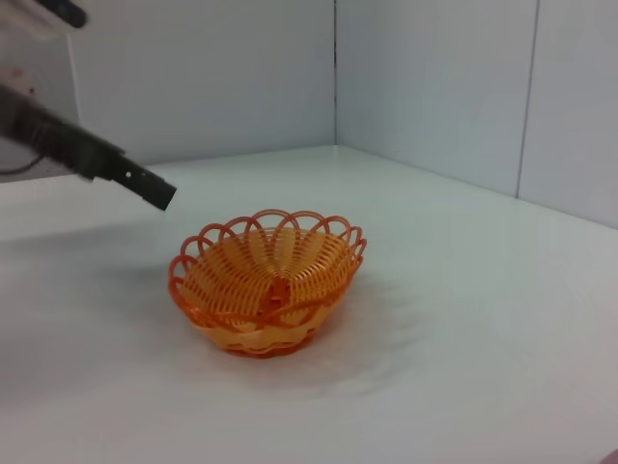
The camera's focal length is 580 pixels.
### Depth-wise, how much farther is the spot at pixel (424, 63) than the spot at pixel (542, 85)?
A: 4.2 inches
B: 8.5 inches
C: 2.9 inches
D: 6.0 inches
D

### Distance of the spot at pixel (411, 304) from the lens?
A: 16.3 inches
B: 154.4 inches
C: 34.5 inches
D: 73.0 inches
A

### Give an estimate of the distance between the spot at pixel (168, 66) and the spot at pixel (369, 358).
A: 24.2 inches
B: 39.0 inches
A

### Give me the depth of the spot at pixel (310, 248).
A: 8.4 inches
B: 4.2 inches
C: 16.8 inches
C

